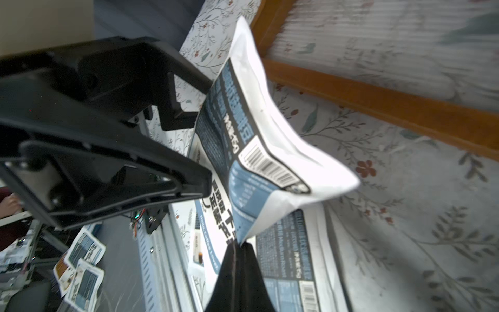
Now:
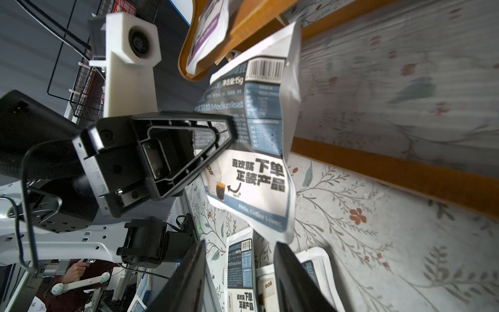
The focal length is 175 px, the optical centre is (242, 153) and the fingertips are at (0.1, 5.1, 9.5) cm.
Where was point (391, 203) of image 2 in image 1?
[412, 158]
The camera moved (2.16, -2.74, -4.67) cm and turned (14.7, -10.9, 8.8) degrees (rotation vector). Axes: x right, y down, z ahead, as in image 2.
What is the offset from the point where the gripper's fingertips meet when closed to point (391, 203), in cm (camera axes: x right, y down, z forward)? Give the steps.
Same point in image 1: (412, 158)
Lens distortion: small
Without the rotation = (412, 158) rotated by (-14.7, 10.9, -8.8) degrees = (501, 174)
Disparity in x = 501 - 391 = 110 px
Pixels from centre = 501 - 242 = 259 px
Depth = (focal length * move right - pixels from centre * move ahead) / disparity = (175 * 2.16 - 259 * (-4.67)) / 110 = (378 - (-1209.53)) / 110 = 1587.53 / 110 = 14.4 cm
Right of the camera: about 12.3 cm
Down from the camera: about 3.9 cm
From the fingertips = (right, down, depth) - fingertips = (12.3, 3.9, 14.4) - (0.1, 5.1, 9.5) = (12.2, -1.2, 4.9) cm
Would closing now pinch that exact spot? no
